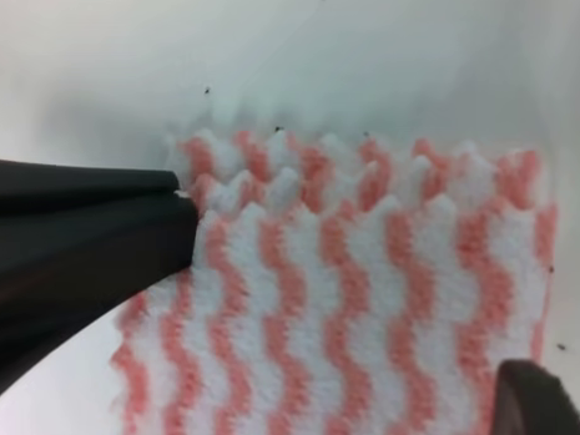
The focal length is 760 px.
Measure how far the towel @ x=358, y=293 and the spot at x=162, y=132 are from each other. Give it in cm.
Approximately 7.4 cm.
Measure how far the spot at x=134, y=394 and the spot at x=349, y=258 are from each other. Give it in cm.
Approximately 6.2 cm.
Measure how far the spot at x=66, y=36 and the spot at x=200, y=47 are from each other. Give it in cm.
Approximately 4.0 cm.
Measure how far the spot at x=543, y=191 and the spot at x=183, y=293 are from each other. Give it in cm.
Approximately 7.7 cm.
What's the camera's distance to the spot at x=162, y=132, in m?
Approximately 0.192 m.
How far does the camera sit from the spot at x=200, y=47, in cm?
Approximately 18.7 cm.
